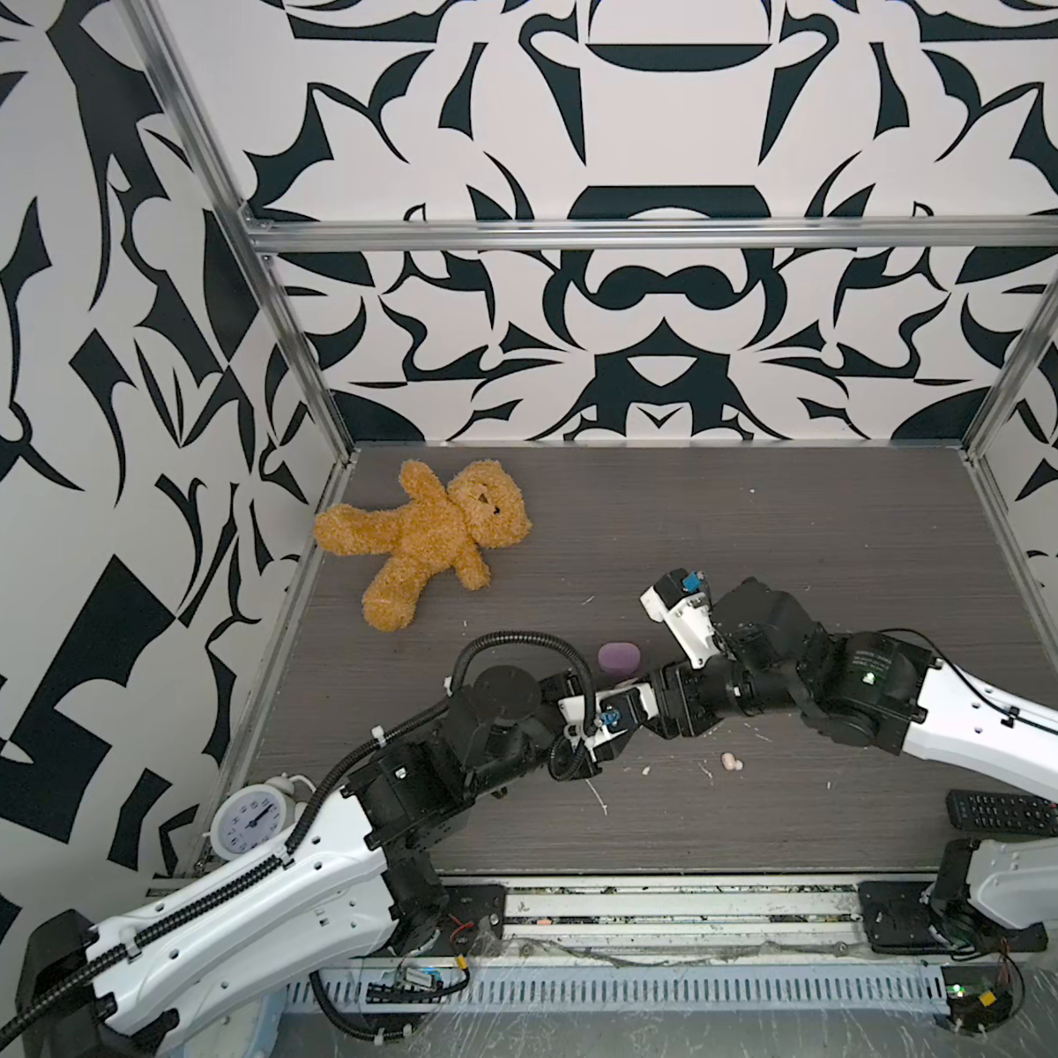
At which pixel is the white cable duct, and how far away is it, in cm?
(610, 986), 71.7 cm
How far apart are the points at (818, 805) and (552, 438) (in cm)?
77.7
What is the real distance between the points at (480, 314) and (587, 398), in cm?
24.2
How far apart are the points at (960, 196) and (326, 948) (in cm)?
116.0
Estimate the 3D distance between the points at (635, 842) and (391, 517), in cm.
56.8
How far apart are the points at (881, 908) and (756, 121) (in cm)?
96.6
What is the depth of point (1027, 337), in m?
1.101
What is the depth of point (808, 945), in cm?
74.8
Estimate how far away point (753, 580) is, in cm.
55.5
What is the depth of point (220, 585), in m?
0.925
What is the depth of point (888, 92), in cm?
82.9
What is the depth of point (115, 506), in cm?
73.3
